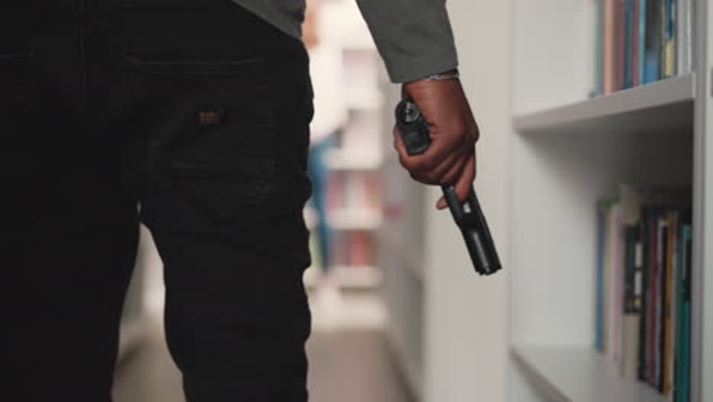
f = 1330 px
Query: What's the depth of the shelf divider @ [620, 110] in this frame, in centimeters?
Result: 144.9 cm
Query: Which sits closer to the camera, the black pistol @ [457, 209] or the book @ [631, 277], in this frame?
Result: the black pistol
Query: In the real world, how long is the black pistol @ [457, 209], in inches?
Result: 7.7 in
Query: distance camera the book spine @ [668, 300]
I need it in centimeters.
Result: 164.1 cm
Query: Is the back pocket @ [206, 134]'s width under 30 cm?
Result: yes
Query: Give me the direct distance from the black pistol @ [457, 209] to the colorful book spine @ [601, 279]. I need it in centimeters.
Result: 57.0 cm
